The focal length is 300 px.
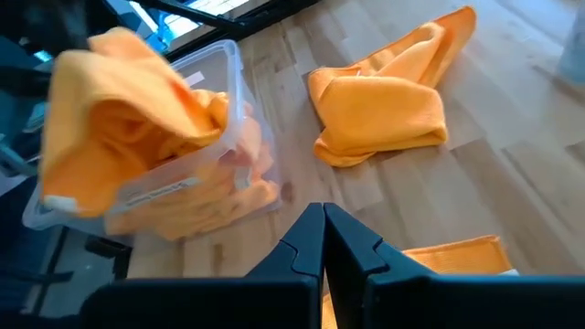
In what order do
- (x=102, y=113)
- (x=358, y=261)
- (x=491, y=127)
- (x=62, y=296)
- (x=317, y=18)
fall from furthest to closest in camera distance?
(x=62, y=296) > (x=317, y=18) > (x=491, y=127) > (x=102, y=113) > (x=358, y=261)

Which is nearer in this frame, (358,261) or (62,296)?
(358,261)

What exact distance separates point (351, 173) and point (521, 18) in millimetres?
323

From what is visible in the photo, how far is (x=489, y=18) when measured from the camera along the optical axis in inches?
16.84

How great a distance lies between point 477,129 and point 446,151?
0.145ft

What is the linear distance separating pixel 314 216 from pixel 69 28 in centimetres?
26.8

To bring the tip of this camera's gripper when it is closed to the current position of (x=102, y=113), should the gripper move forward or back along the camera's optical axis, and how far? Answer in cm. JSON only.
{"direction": "forward", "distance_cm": 12.2}

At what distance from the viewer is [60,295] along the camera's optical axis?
159.4 cm

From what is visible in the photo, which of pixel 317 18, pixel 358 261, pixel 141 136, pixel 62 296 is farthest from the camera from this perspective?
pixel 62 296

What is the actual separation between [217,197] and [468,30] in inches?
15.00

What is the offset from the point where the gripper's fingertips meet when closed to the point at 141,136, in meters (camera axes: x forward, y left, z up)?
(0.152, 0.149, 0.044)

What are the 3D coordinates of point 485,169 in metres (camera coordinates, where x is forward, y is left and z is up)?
(0.309, -0.196, -0.004)

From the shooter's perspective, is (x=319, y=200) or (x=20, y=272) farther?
(x=20, y=272)

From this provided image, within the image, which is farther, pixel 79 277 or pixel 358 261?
pixel 79 277

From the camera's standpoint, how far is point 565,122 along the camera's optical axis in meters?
0.305

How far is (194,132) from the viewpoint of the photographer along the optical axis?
0.266 metres

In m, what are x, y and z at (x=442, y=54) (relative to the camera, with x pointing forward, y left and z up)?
(0.398, -0.195, 0.150)

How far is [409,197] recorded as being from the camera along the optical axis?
32.3 centimetres

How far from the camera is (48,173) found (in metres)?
0.233

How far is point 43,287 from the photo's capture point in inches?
65.78

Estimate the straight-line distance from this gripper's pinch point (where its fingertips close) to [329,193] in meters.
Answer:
0.255

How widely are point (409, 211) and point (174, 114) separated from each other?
25.0 centimetres

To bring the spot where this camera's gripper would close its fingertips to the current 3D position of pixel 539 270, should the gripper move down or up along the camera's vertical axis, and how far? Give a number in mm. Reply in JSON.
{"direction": "down", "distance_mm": 70}

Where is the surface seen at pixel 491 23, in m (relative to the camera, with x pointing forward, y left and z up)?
(0.420, -0.276, 0.203)

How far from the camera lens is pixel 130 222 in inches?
13.60

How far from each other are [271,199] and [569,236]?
29.3 cm

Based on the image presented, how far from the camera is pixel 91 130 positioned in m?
0.234
